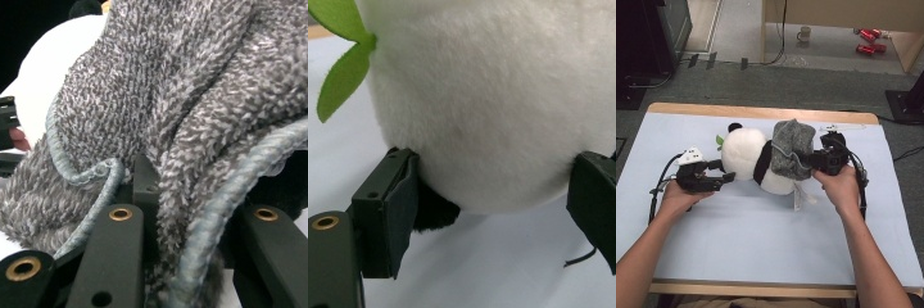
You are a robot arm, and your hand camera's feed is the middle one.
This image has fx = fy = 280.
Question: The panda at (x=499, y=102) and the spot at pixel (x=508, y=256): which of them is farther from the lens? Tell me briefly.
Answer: I think the spot at pixel (x=508, y=256).

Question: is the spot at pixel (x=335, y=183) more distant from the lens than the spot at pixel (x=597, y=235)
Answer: yes

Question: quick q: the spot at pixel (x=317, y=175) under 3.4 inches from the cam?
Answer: no

